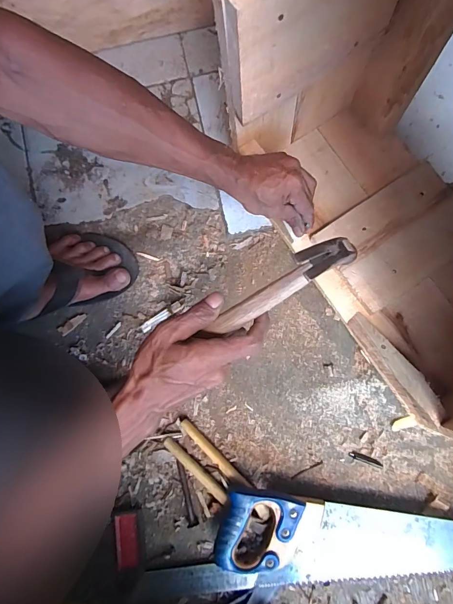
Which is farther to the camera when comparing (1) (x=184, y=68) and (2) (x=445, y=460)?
(1) (x=184, y=68)

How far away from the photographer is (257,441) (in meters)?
0.527

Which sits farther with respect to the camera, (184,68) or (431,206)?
(184,68)

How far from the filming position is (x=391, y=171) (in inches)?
21.33

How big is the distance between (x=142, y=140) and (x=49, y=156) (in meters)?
0.345

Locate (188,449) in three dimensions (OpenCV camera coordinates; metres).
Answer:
(-0.053, 0.218, 0.528)

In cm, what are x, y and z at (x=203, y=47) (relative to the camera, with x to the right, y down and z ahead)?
(-3.5, -44.1, 63.5)

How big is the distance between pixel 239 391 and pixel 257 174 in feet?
1.020

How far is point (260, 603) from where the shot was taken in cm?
47.8

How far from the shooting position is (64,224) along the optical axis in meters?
0.610

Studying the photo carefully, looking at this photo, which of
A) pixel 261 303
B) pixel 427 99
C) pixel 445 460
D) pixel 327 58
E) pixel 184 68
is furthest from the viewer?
pixel 184 68

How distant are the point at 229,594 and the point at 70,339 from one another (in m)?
0.433

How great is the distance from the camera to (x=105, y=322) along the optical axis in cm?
58.9

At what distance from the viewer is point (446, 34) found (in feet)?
1.228

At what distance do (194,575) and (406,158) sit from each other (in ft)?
2.254

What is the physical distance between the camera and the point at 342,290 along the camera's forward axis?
53.2cm

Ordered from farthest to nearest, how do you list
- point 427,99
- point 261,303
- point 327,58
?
point 427,99 > point 327,58 > point 261,303

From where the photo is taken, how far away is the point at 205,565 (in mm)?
496

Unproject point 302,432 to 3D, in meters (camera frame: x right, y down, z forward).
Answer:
(0.115, 0.195, 0.521)

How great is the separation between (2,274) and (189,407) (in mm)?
305

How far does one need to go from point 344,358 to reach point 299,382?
78 mm

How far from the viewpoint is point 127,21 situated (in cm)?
60.5

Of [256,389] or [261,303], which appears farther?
[256,389]
